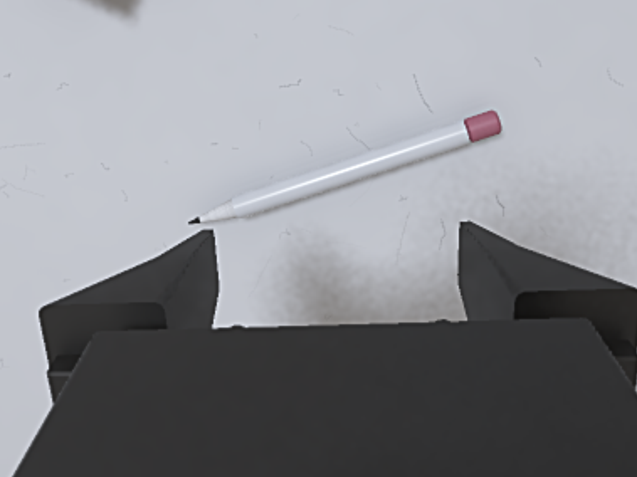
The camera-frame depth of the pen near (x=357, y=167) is 23.3 centimeters.
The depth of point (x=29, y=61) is 22.6 centimeters.
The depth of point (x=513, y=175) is 24.2 centimeters.
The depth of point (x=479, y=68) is 22.5 centimeters.
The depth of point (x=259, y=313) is 26.9 centimeters.
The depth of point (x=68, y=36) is 22.2 centimeters.
